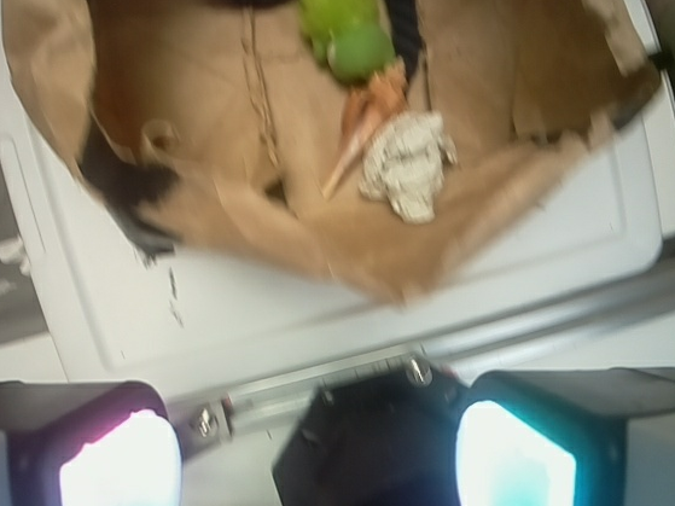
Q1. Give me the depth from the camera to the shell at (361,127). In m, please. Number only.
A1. 0.229

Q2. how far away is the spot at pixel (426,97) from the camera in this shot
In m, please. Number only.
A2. 0.242

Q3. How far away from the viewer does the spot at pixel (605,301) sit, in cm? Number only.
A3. 26.4

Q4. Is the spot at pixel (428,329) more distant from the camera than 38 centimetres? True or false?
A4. false

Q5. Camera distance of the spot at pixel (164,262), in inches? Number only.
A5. 9.5

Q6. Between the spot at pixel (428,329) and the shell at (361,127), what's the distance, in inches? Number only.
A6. 5.1

